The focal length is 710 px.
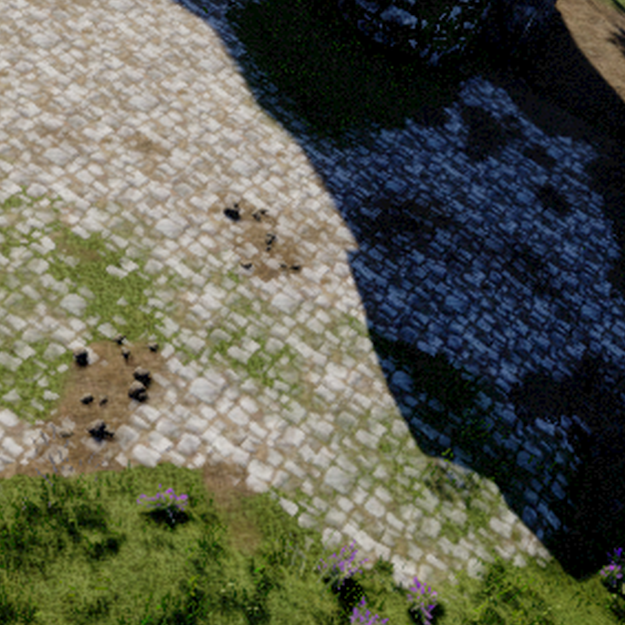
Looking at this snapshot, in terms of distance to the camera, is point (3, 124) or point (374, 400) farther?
point (3, 124)

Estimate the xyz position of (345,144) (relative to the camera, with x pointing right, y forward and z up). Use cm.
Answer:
(77, 1874, 396)

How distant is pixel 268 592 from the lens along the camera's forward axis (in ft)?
30.6

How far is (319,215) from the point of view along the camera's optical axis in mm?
16170

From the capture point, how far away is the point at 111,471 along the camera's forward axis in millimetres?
10509

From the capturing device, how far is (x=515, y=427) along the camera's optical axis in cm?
1369

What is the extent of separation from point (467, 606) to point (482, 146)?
13.8 meters

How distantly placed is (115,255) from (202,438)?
13.9 feet

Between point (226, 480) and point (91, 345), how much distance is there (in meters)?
3.35

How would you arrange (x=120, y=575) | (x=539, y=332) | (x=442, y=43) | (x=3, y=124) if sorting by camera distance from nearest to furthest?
(x=120, y=575), (x=3, y=124), (x=539, y=332), (x=442, y=43)

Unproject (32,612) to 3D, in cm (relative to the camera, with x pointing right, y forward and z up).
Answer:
(-372, 864, -398)

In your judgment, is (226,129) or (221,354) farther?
(226,129)

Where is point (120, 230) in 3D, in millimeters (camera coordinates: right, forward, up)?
(-3745, 14036, 1460)

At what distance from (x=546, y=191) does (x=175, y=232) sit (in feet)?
35.7

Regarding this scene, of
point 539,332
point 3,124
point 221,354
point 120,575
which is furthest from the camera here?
point 539,332

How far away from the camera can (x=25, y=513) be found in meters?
9.65

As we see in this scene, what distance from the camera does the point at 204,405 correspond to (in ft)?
39.0

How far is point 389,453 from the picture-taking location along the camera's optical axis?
12353 millimetres

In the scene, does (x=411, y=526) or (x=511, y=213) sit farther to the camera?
(x=511, y=213)

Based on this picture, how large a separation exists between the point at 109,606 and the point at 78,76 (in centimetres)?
1236

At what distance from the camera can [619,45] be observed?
29064mm

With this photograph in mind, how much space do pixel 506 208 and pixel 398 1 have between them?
7260 mm

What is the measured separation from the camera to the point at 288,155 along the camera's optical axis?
17.3 metres
